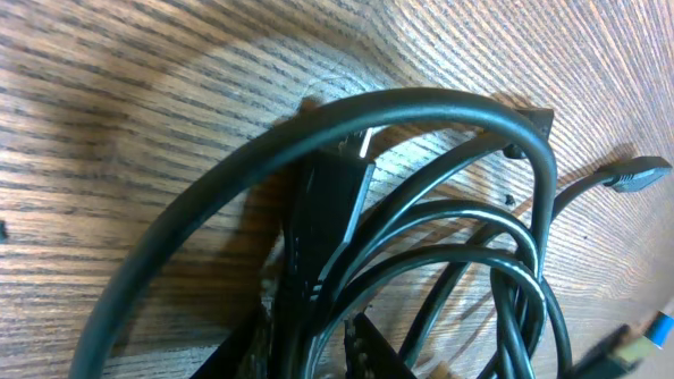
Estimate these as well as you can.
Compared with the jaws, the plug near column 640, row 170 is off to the right.
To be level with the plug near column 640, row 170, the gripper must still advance 9.6 cm.
